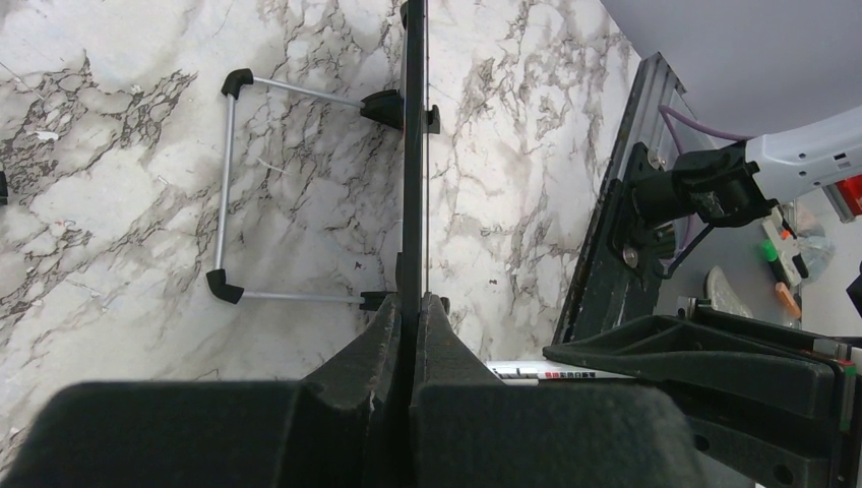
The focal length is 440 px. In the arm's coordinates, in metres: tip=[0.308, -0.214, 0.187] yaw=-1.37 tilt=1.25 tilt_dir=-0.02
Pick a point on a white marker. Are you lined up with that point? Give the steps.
White marker: at (515, 371)
Where the gripper would land if it went straight down: (274, 346)
Offset right in the image: about 0.098 m
Offset up in the image: about -0.018 m
Image right, in the arm's axes = (cos(yaw), sin(yaw)) = (cos(-1.37), sin(-1.37)) = (0.199, -0.980)
Image up, in the arm's axes = (-sin(yaw), cos(yaw)) = (0.980, 0.199)
Move = offset right * image right + offset up * image up = 0.098 * (0.199, -0.980) + (-0.018) * (0.980, 0.199) = (0.002, -0.100) m
Goal = tip + move = (0.308, -0.214) + (0.002, -0.100) = (0.310, -0.314) m
Distance to move = sqrt(0.002^2 + (-0.100)^2) = 0.100 m
Lined up (within 0.02 m)? 0.100 >= 0.02, so no
